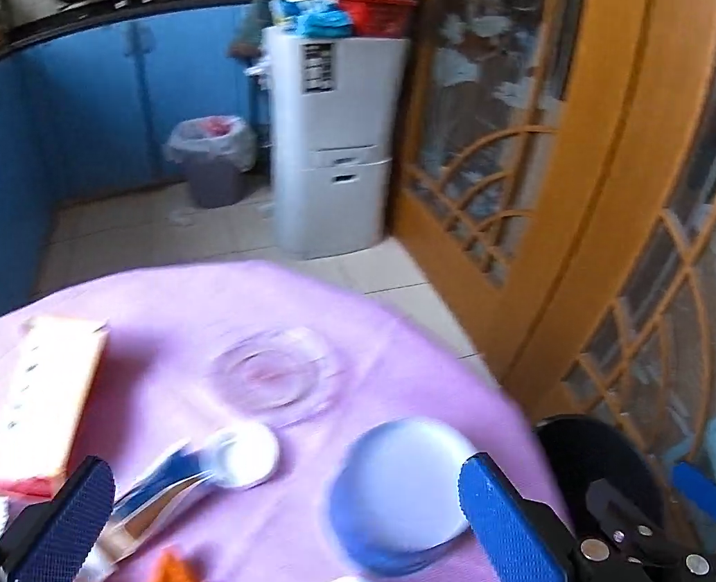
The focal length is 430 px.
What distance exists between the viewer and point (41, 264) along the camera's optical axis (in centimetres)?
118.0

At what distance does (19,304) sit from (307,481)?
3.927 ft

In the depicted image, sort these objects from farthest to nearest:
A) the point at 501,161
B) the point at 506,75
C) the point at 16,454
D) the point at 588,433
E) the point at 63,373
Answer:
1. the point at 501,161
2. the point at 506,75
3. the point at 588,433
4. the point at 63,373
5. the point at 16,454

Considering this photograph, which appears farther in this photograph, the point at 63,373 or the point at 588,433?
the point at 588,433

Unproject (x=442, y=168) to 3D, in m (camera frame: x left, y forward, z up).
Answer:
(-0.239, 1.129, 0.339)

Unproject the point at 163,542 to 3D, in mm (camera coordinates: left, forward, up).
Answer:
(104, 188, -139)

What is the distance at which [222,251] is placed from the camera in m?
1.329

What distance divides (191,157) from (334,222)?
1.873ft

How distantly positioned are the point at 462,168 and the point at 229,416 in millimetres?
955

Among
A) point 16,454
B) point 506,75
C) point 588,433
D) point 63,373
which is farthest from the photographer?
point 506,75

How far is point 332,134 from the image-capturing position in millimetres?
1097

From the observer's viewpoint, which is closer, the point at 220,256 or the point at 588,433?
the point at 588,433

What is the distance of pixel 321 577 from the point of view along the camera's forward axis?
0.190 m

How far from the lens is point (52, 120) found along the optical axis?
3.917ft

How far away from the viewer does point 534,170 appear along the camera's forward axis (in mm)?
817

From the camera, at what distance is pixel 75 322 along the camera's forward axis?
9.61 inches

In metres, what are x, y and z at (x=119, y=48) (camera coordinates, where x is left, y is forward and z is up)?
(0.778, 1.156, 0.896)

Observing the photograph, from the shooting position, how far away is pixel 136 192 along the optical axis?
5.127ft

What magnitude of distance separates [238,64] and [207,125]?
0.270 m

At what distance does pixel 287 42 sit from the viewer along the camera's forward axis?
890 millimetres

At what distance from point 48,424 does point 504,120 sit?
95.8cm

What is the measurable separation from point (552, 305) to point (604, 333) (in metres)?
0.141
